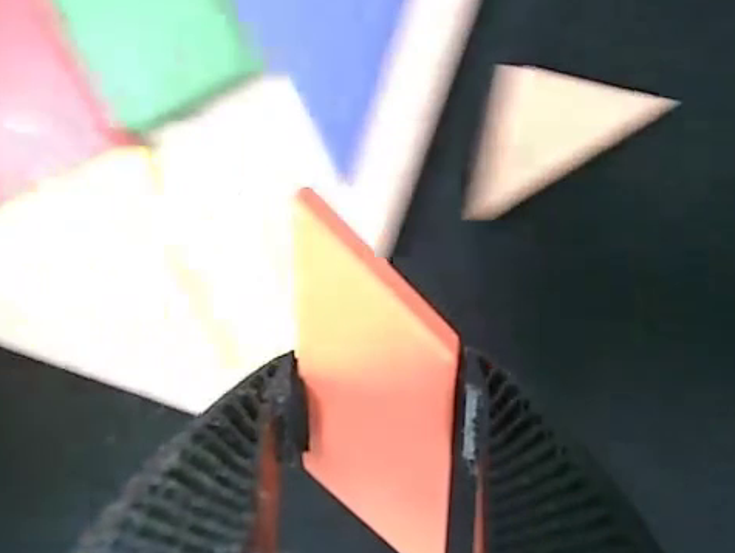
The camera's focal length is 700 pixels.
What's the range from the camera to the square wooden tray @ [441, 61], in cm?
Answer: 15.6 cm
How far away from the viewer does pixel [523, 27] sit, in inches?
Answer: 6.1 in
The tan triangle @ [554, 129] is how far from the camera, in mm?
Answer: 156 mm
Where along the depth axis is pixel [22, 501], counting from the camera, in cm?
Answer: 19.3 cm
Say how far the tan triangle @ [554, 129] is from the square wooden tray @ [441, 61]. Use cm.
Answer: 2.9 cm
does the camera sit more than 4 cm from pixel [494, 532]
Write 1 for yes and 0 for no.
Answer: 1
